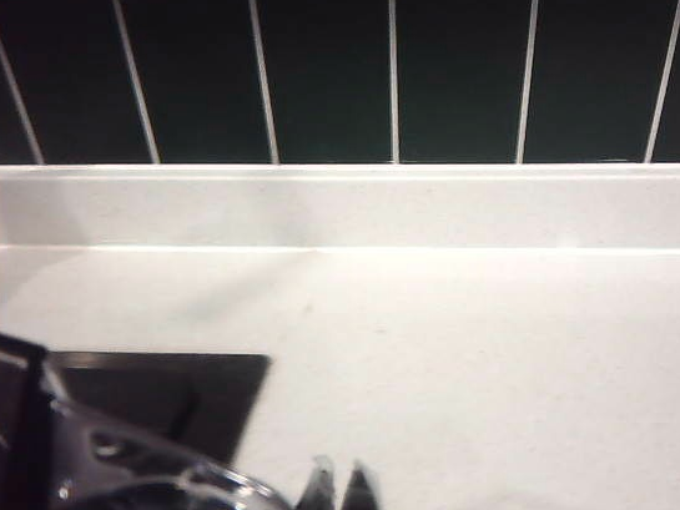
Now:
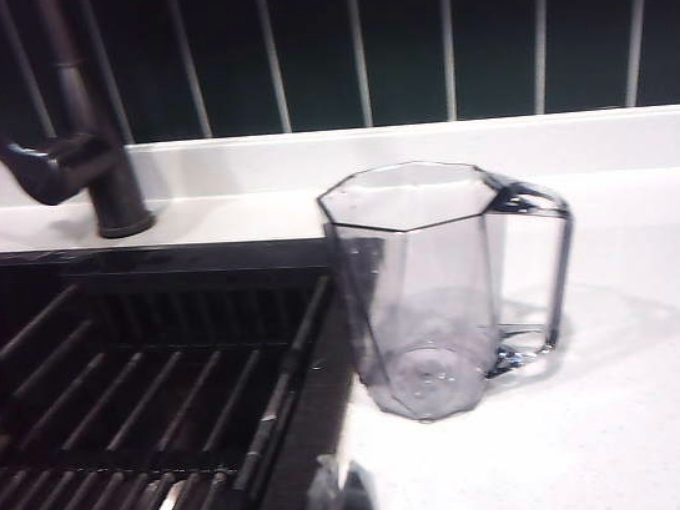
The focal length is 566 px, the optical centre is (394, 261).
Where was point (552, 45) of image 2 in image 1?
[543, 68]
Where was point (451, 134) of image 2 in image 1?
[390, 183]
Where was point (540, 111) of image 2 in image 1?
[519, 159]
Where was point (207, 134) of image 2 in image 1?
[36, 157]
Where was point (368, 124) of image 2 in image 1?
[273, 159]
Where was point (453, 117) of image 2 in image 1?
[394, 159]
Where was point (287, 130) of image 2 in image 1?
[153, 159]
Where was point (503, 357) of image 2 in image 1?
out of view
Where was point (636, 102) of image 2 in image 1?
[653, 156]
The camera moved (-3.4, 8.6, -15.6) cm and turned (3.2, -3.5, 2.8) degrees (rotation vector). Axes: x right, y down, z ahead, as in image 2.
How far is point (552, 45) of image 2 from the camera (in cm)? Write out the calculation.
In image 1: (543, 68)
Lens distortion: small
Corrected for the turn = (543, 68) rotated by (-3.2, 3.5, -2.8) degrees = (569, 92)
Parallax in y = 92 - 45 = 47 px
Pixels from centre = 92 - 261 = -169 px
Depth = (focal length · move down - pixels from centre · move ahead) / parallax = (566 · 8.6 - (-169) · (-15.6)) / 47 = (4867.6 - 2636.4) / 47 = 2231.2 / 47 = 47.5 cm
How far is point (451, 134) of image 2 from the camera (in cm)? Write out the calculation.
In image 1: (390, 183)
Lens distortion: small
Corrected for the turn = (390, 183) rotated by (-3.2, 3.5, -2.8) degrees = (421, 214)
Parallax in y = 214 - 134 = 80 px
Pixels from centre = 214 - 261 = -47 px
Depth = (focal length · move down - pixels from centre · move ahead) / parallax = (566 · 8.6 - (-47) · (-15.6)) / 80 = (4867.6 - 733.2) / 80 = 4134.4 / 80 = 51.7 cm
